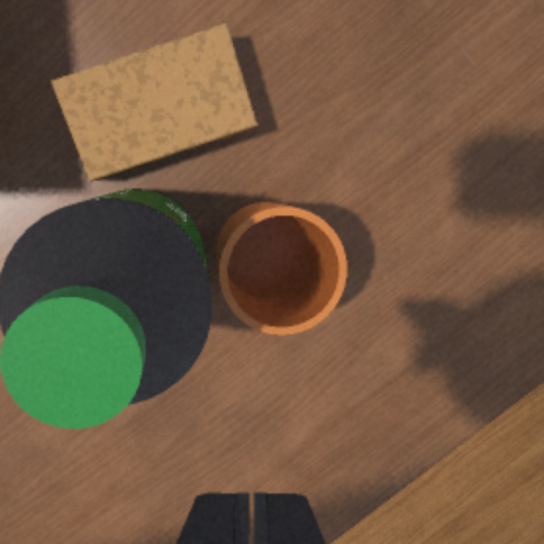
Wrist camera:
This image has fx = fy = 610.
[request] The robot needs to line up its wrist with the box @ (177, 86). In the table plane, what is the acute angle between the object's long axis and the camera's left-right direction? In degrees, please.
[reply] Approx. 18 deg
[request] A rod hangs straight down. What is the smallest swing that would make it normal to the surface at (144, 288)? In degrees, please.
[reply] Approx. 63 deg
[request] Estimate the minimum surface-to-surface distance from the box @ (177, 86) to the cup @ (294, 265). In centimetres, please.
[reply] Approx. 3.4 centimetres
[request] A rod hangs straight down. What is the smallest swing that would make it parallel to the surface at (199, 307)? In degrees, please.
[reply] Approx. 27 deg
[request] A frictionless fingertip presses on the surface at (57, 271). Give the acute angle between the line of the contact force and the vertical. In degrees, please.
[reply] Approx. 63 deg
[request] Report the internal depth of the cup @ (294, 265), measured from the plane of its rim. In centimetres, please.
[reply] Approx. 5.9 centimetres
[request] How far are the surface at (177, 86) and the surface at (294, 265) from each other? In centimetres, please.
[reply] Approx. 10.4 centimetres
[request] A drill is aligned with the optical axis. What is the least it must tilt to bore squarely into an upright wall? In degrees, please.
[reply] Approx. 78 deg
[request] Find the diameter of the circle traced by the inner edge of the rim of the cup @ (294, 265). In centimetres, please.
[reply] Approx. 4.8 centimetres
